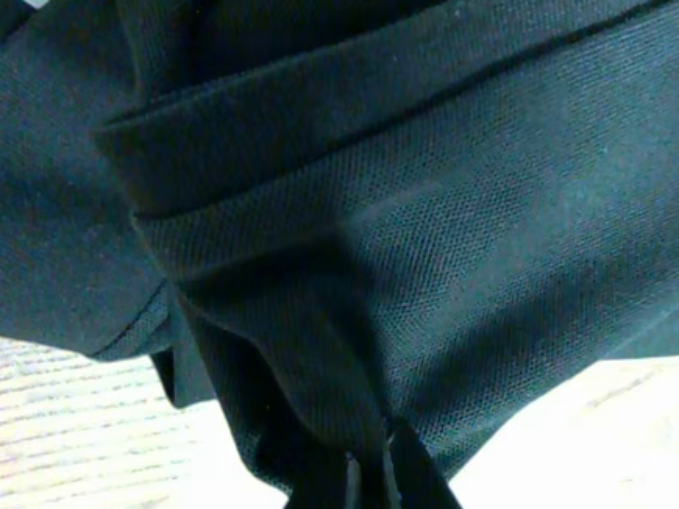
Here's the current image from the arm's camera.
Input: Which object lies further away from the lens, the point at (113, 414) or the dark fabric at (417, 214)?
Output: The point at (113, 414) lies farther out.
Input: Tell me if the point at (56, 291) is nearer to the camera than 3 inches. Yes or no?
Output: no
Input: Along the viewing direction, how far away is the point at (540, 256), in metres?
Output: The depth is 0.13 metres.
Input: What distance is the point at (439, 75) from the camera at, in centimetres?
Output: Around 11 centimetres.
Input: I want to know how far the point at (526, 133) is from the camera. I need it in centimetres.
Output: It's 11 centimetres away.
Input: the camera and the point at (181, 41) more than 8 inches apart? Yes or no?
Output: no
